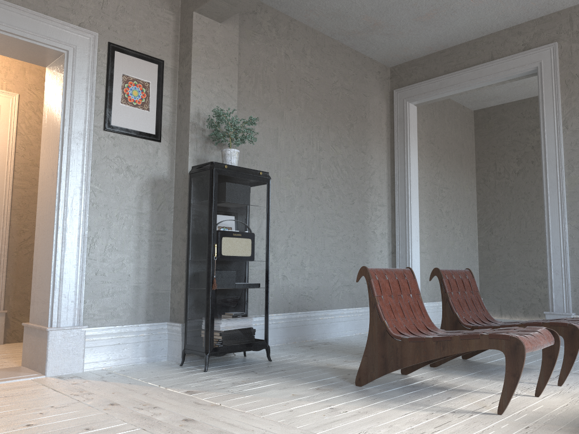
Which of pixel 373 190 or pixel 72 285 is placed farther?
pixel 373 190

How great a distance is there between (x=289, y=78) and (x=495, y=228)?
4323 millimetres

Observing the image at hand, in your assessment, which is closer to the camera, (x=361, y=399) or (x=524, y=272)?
(x=361, y=399)

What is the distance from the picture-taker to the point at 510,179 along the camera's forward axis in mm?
7611

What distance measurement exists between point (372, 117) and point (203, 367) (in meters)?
3.71

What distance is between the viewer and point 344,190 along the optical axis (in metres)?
5.59

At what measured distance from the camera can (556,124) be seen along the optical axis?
4933 millimetres

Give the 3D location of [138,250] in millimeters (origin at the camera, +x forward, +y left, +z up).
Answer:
(3773, 1303, -253)

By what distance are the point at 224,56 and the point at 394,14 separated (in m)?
1.95

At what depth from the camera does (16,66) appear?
4911mm

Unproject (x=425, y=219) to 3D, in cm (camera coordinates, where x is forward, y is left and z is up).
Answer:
(680, -155, -3)

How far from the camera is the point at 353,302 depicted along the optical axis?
556 cm

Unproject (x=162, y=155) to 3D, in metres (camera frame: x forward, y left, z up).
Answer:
(3.98, 1.18, 0.49)

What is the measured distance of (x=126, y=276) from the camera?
369cm

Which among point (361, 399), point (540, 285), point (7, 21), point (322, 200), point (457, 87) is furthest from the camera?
point (540, 285)

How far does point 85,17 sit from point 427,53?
389 cm

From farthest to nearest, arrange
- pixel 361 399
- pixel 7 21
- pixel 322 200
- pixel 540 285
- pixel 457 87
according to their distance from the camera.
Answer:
pixel 540 285 > pixel 457 87 > pixel 322 200 > pixel 7 21 > pixel 361 399

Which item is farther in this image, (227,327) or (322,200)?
(322,200)

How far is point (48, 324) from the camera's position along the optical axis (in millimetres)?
3290

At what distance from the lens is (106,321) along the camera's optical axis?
11.7 ft

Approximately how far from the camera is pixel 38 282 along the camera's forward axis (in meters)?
3.48

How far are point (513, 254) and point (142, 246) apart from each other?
5.67 m

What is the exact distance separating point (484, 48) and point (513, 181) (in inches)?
105
